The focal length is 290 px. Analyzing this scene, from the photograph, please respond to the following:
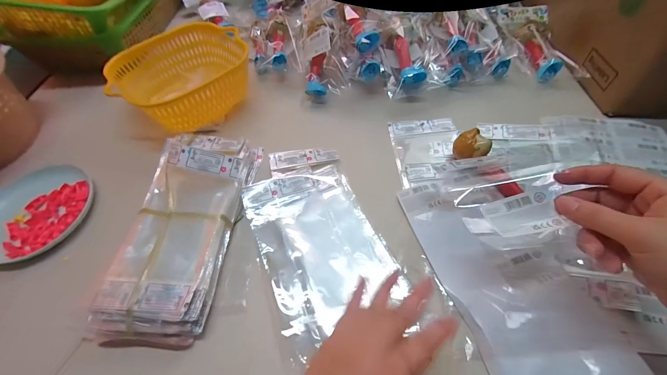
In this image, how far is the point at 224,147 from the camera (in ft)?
1.333

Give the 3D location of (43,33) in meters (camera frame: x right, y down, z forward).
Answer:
(-0.490, -0.260, 0.498)

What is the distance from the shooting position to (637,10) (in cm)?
37.3

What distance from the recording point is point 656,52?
1.183 ft

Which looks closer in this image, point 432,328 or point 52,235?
point 432,328

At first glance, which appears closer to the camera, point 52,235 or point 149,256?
point 149,256

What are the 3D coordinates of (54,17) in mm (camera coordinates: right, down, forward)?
(-442, -269, 465)

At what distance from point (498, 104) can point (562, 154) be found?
158mm

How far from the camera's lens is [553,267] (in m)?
0.309

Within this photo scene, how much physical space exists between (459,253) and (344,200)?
0.151 m

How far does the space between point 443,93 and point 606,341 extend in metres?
0.377

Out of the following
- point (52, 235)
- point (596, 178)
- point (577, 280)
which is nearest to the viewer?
point (596, 178)

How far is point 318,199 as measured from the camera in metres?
0.389

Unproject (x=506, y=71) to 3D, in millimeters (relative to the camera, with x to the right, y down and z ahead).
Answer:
(286, -192, 487)

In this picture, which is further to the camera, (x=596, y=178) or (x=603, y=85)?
(x=603, y=85)

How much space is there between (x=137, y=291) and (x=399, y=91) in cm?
41.9

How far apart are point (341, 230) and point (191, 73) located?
1.396 ft

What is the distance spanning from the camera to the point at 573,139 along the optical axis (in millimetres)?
386

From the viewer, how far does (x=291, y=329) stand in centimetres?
30.4

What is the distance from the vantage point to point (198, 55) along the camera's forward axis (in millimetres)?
549

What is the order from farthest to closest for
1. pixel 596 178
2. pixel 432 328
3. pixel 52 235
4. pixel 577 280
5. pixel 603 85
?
pixel 603 85 > pixel 52 235 > pixel 577 280 > pixel 596 178 > pixel 432 328

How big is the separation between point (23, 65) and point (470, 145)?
0.784 metres

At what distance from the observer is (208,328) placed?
0.317 metres
